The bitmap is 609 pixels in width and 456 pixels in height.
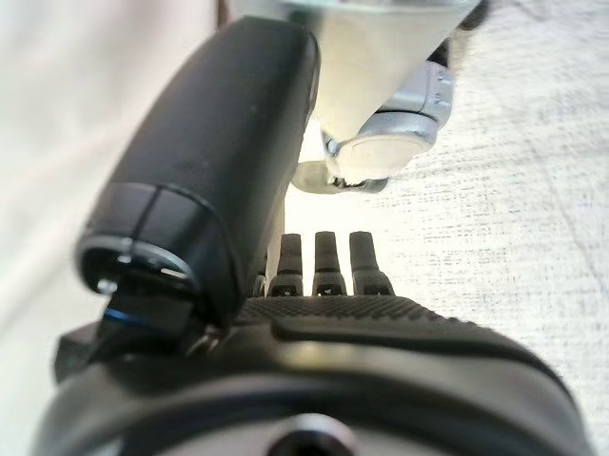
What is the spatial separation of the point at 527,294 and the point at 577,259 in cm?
9.1

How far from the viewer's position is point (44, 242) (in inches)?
11.53

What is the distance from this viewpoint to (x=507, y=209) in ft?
1.59

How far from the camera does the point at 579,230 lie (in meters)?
0.45

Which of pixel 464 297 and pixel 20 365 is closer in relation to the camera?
pixel 20 365

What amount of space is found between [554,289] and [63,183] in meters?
0.71

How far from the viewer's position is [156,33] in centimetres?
36.5

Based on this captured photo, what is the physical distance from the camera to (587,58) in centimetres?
44.5

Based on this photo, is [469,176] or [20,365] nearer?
[20,365]

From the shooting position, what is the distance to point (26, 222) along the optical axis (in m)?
0.29

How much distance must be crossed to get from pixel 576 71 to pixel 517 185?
200 millimetres

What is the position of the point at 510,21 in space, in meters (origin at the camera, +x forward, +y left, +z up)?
(0.479, -0.387, 0.348)

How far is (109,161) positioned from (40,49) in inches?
5.14

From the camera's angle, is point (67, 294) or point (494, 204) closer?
point (67, 294)

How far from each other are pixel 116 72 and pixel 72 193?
0.486 feet

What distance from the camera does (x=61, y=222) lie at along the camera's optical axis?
11.74 inches

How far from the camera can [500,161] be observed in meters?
0.49

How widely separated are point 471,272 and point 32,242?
62.2 centimetres

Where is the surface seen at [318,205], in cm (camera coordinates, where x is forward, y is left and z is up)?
(58.5, -7.5, 4.3)

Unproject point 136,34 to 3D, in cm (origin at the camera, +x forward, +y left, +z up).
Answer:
(34.7, 17.5, 23.2)

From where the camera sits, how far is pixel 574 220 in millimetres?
456
